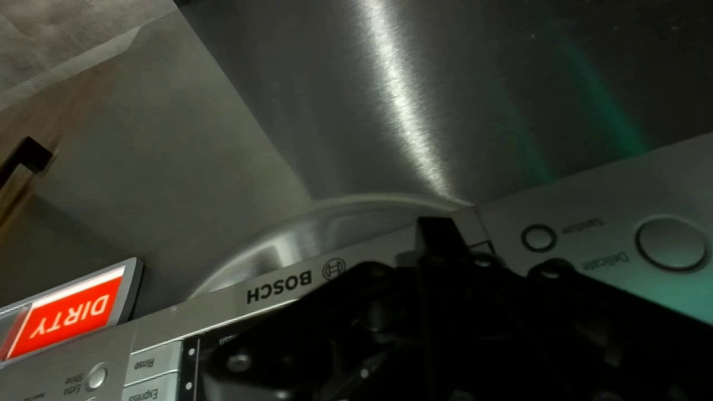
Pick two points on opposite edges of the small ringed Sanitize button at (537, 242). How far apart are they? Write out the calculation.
True span ≈ 1.2 cm
Edge pixels: (536, 252), (541, 224)
Span in pixels = √((541 − 536)² + (252 − 224)²) = 28 px
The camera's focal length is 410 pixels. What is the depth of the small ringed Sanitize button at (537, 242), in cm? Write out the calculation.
Depth = focal length × true span / span in pixels = 410 × 1.2 / 28 = 17.6 cm
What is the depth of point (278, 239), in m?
0.240
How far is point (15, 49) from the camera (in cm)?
81.7
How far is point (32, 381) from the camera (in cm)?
21.5
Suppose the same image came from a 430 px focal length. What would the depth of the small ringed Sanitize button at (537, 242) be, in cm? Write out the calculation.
Depth = focal length × true span / span in pixels = 430 × 1.2 / 28 = 18.4 cm
